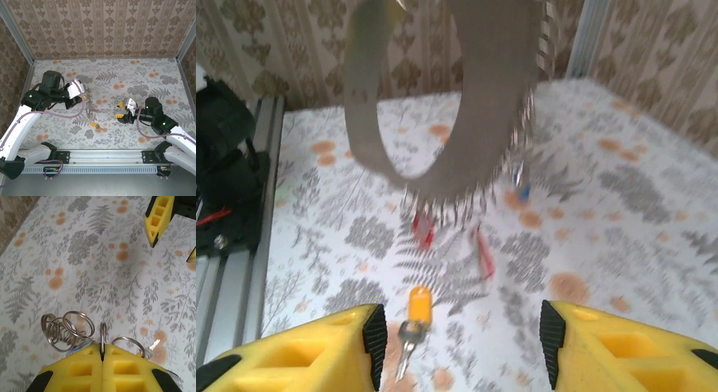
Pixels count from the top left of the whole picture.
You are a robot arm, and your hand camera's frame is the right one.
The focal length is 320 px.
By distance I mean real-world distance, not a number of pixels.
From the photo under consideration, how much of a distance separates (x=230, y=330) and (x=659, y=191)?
0.567 metres

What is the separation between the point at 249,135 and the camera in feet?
1.241

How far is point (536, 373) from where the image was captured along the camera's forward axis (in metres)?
0.282

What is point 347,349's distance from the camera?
0.217 feet

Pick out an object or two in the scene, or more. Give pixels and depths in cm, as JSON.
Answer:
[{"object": "blue-headed key", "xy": [523, 191], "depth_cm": 46.3}, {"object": "floral tabletop", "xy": [603, 245], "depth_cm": 39.5}, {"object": "yellow-headed key", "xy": [417, 307], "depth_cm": 32.3}]

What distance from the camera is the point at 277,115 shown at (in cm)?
60.0

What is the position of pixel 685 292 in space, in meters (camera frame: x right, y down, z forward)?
(0.251, 0.106, 0.349)

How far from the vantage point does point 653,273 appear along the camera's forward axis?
1.200ft

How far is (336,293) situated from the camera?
33.4 cm

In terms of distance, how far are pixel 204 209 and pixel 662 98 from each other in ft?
2.718

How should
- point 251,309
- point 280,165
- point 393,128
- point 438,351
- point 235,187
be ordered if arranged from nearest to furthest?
point 438,351
point 251,309
point 235,187
point 280,165
point 393,128

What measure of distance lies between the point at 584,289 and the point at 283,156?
47.7 cm

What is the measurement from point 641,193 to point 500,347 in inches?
12.68

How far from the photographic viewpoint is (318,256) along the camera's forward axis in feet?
1.208

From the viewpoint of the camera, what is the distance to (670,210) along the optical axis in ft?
1.464

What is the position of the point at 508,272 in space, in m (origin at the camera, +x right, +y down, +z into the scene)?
(0.055, 0.087, 0.360)

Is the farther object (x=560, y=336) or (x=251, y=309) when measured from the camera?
(x=251, y=309)

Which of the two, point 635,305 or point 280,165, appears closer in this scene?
point 635,305
